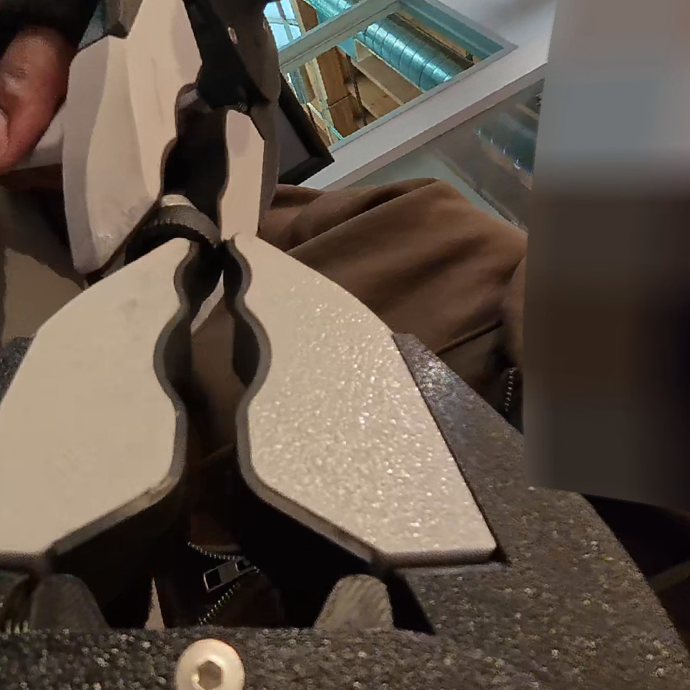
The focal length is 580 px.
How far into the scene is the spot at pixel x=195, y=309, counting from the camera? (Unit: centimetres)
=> 12.1 centimetres.
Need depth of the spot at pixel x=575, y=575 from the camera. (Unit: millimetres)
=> 71 millimetres.
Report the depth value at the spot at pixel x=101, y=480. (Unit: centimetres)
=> 6.8 centimetres.
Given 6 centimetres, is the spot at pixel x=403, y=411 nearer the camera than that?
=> Nope.
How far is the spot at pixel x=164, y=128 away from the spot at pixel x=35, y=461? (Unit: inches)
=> 3.7 inches.
